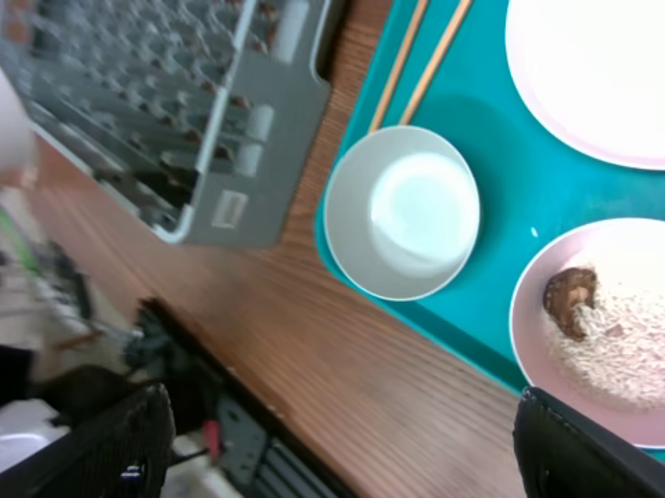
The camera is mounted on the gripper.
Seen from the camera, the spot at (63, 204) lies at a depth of 72 cm.
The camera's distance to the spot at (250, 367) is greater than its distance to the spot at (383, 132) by 16 cm.
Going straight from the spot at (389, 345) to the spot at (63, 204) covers 61 cm.
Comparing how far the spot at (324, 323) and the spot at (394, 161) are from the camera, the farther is the spot at (324, 323).
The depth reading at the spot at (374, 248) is 35 cm.
